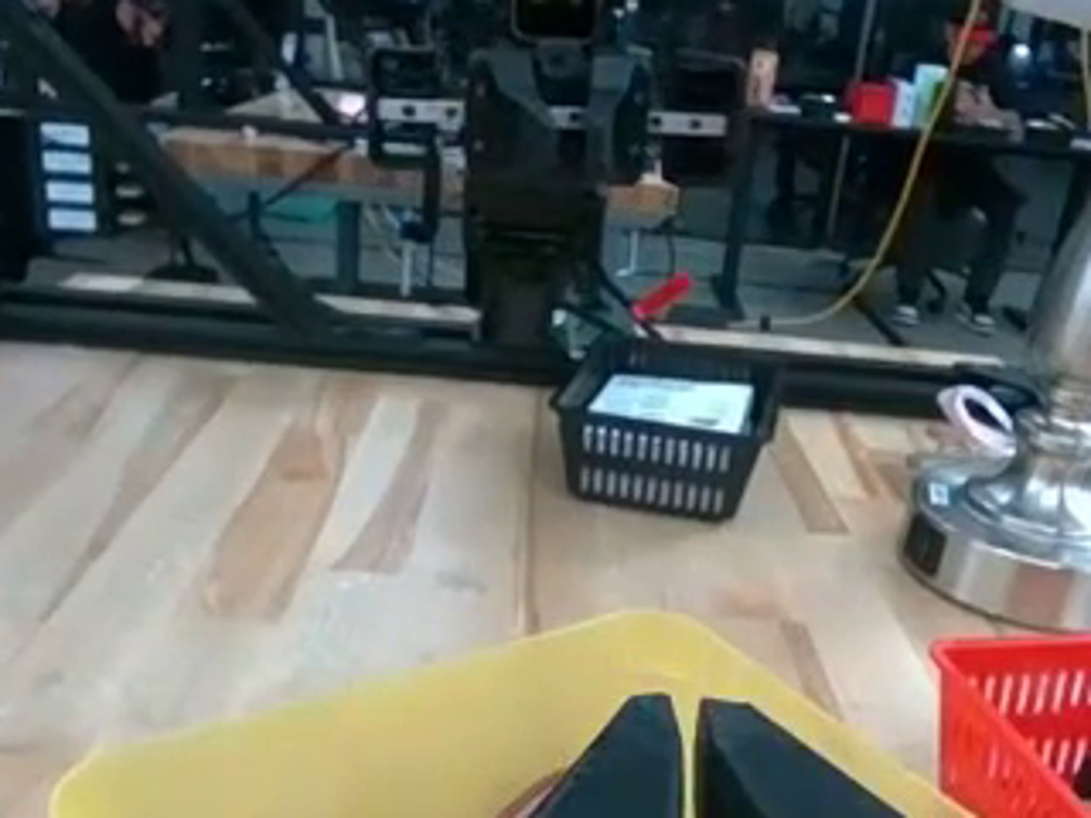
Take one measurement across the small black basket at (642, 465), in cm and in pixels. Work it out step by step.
Real span ≈ 10.6 cm
Opposite edges: (556, 410), (764, 444)
Span in pixels = √((764 - 556)² + (444 - 410)²) = 211 px
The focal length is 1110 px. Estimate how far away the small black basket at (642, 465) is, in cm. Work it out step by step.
Distance = focal length × real span / span in pixels = 1110 × 10.6 / 211 = 55.8 cm
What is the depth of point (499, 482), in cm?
59.6
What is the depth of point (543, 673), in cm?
32.7
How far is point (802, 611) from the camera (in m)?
0.50
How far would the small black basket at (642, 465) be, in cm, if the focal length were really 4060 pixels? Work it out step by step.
Distance = focal length × real span / span in pixels = 4060 × 10.6 / 211 = 204.0 cm
